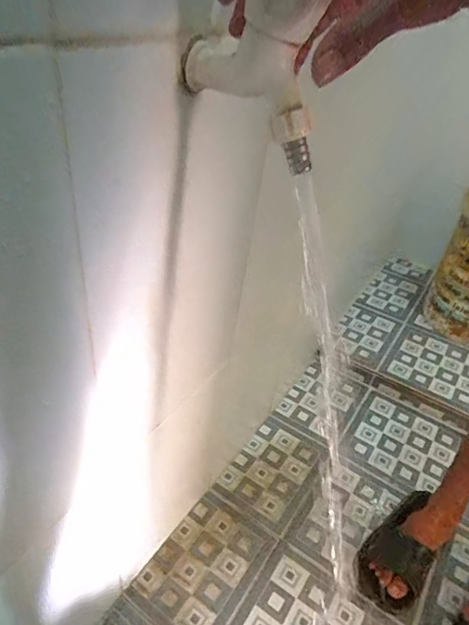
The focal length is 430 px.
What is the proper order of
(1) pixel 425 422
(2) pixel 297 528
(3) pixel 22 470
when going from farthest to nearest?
1. (1) pixel 425 422
2. (2) pixel 297 528
3. (3) pixel 22 470

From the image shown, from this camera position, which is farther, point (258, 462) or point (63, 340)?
point (258, 462)

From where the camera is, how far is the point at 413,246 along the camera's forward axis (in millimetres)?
1401

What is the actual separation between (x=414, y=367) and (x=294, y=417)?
1.119 ft

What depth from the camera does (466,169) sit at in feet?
4.282

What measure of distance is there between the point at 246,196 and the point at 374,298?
3.095 feet

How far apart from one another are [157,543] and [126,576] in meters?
0.075

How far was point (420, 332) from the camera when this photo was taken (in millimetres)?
1215

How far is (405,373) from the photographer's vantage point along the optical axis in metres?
1.095

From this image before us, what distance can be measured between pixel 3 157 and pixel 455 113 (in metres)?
1.230

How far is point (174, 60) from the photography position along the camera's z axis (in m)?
0.297

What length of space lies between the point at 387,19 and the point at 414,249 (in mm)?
1266

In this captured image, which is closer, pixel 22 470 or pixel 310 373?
pixel 22 470

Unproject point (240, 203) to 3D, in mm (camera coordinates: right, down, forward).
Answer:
(6, -115, 475)

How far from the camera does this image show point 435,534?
0.738 metres

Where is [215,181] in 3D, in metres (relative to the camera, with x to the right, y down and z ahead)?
(-0.020, -0.122, 0.417)

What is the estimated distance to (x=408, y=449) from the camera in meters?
0.973

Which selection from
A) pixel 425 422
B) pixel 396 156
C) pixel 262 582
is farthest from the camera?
pixel 396 156

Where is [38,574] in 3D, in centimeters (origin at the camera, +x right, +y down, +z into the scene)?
(-20.8, 27.9, 41.8)

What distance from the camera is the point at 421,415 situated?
1.049m

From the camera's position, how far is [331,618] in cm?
68.1

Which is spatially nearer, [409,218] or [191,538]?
[191,538]

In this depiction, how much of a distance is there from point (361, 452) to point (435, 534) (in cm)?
23.7
